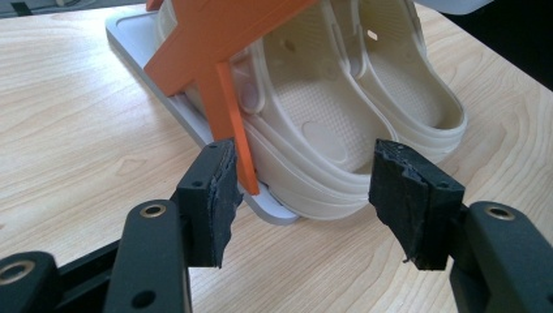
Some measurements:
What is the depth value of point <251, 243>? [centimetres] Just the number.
19
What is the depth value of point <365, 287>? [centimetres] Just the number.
19
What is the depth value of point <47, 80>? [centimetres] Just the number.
22
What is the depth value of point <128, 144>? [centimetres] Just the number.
21
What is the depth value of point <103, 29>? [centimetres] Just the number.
27
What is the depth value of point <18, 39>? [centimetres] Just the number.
24
